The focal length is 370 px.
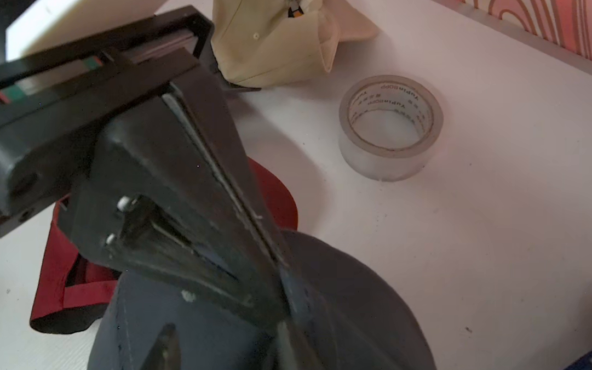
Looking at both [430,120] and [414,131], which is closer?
[430,120]

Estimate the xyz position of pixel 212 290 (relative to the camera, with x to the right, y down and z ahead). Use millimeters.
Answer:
(-30, 33, 128)

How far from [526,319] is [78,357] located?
1.327 ft

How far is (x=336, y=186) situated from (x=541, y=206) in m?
0.19

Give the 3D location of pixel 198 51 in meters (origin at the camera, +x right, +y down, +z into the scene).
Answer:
(-0.041, -0.052, 0.145)

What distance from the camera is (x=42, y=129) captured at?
0.08 metres

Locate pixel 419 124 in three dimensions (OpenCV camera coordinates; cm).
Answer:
(13.0, -6.4, 42.4)

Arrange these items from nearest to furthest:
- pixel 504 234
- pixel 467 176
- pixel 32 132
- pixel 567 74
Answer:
pixel 32 132 < pixel 504 234 < pixel 467 176 < pixel 567 74

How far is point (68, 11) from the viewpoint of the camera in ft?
0.25

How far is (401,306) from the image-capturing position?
0.563 feet

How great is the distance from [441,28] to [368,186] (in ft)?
0.78

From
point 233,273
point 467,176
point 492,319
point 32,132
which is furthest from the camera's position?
point 467,176

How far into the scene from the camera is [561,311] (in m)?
0.36

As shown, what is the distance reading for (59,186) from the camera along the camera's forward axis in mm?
100

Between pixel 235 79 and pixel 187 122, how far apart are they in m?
0.33

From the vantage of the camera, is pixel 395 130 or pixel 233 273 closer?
pixel 233 273

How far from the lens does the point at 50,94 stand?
0.08 metres

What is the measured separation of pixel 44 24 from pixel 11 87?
0.055 feet

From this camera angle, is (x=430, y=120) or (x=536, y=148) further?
(x=536, y=148)

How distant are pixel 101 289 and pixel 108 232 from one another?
0.24 metres

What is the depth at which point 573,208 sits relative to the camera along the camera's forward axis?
0.40 meters

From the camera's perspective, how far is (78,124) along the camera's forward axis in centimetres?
8.4

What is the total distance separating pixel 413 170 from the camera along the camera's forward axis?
40.9 cm
